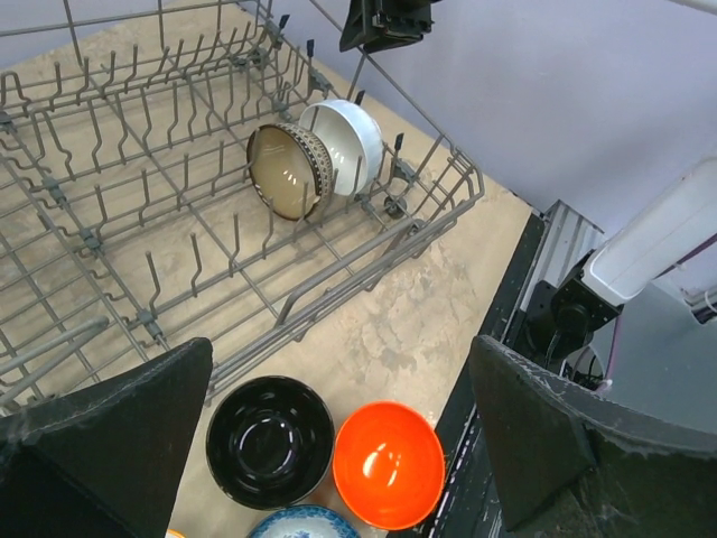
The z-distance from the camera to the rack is 546 mm.
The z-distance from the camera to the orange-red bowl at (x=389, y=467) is 437 mm.
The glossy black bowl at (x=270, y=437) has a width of 111 mm.
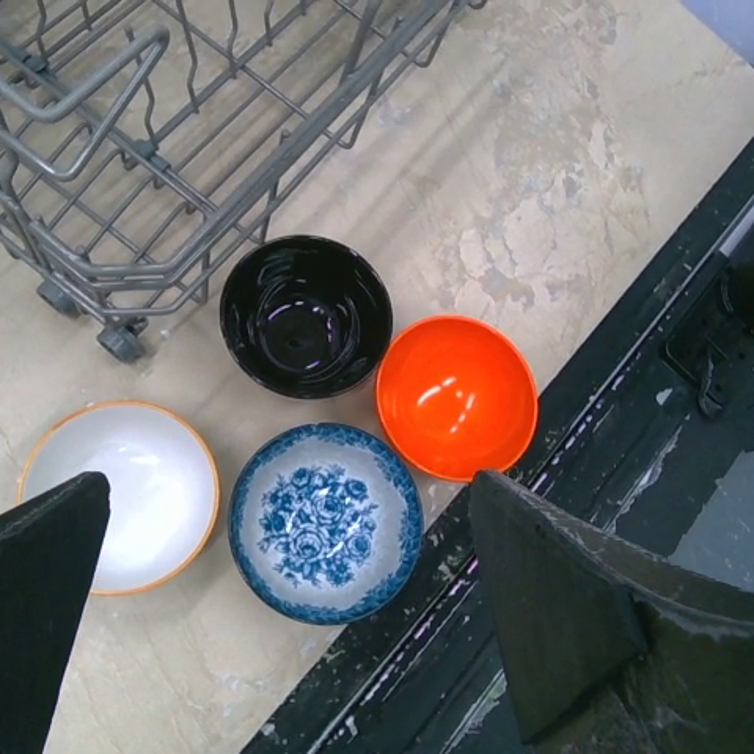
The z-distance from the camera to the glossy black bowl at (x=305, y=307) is 438 mm.
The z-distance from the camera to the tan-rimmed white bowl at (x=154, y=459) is 393 mm.
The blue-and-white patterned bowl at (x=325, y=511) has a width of 117 mm.
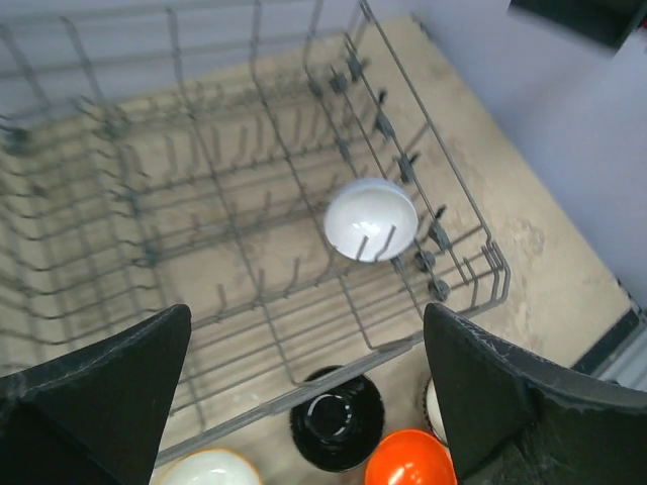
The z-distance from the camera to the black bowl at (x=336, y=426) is 484 mm.
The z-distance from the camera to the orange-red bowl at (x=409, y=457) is 473 mm.
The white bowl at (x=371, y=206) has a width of 119 mm.
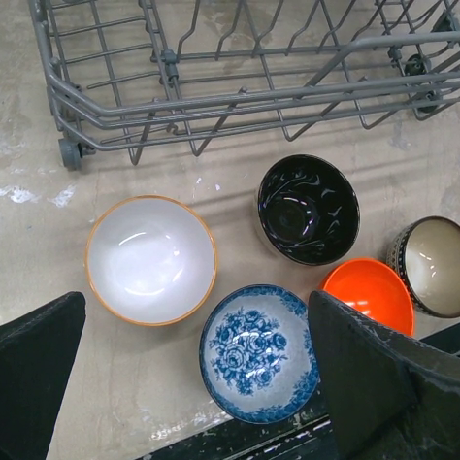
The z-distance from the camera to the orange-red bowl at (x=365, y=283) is 402 mm.
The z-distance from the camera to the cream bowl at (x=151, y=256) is 357 mm.
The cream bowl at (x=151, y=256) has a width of 112 mm.
